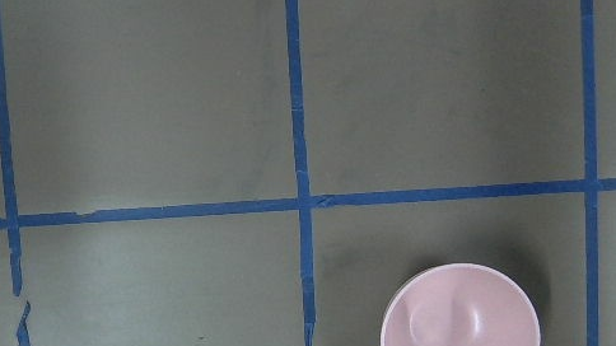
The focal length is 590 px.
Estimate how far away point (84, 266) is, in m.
0.498
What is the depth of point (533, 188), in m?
0.488
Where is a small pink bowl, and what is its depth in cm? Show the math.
Location: (460, 340)
Opposite edges: (381, 341), (539, 341)
Apparent size = 539 - 381 = 158 px
Real size: about 12.1 cm
Distance from the camera = focal length * real size / apparent size = 590 * 12.1 / 158 = 45.2 cm
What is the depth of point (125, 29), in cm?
47.9
